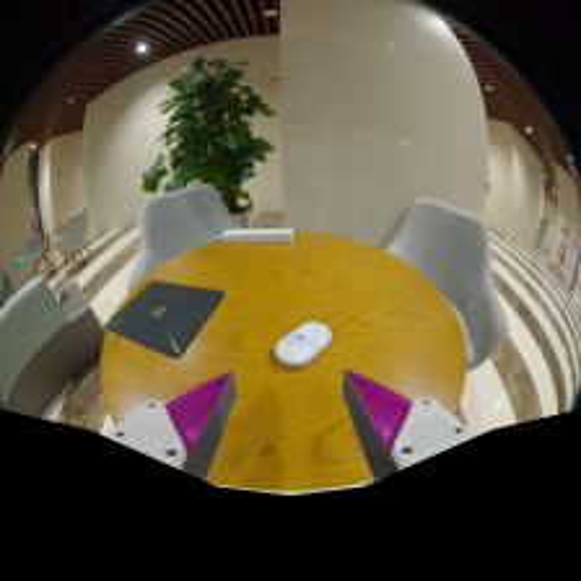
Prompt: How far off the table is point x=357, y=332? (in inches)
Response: It's 0 inches up.

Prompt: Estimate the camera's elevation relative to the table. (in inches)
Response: It's 11 inches up.

